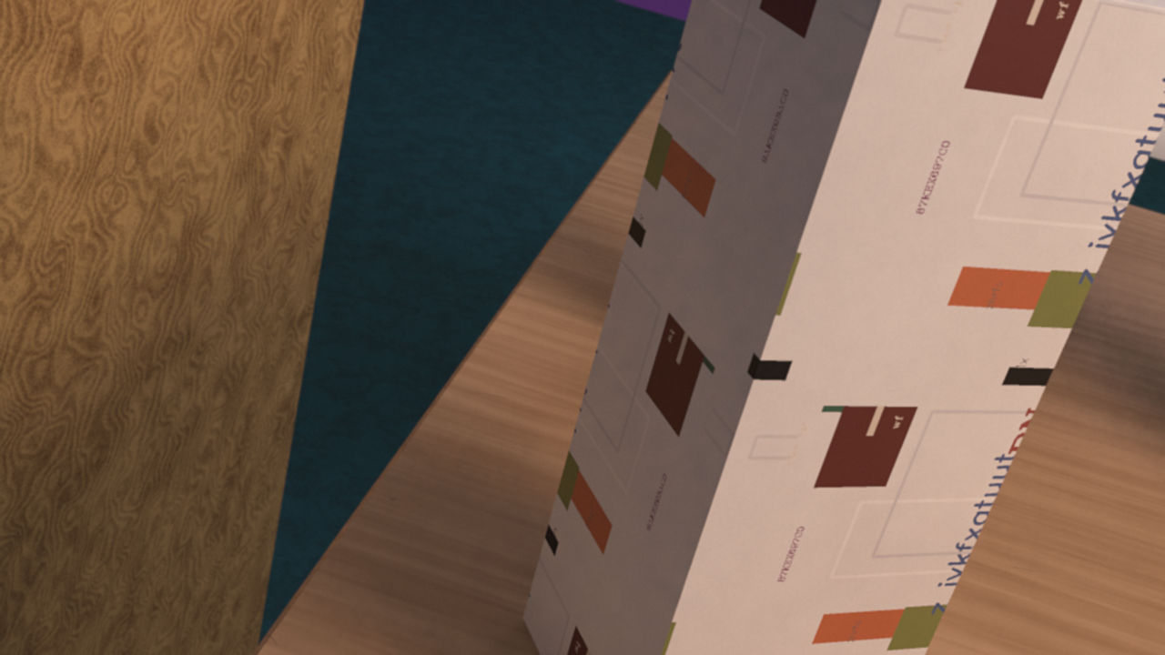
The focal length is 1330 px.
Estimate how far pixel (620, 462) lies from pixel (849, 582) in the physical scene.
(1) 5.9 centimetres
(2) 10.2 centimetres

1

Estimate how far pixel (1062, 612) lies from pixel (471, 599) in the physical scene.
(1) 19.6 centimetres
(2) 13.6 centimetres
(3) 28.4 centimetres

1

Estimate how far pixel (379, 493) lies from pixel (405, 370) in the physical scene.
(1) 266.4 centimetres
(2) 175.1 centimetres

2

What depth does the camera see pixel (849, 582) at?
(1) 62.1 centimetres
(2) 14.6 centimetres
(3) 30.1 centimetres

3

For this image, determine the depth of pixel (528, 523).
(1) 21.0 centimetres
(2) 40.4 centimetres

2

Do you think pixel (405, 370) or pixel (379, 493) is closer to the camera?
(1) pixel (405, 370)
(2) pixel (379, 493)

2

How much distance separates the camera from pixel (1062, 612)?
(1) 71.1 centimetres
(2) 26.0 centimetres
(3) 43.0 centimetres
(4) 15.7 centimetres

3

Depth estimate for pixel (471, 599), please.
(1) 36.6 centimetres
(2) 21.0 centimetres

1

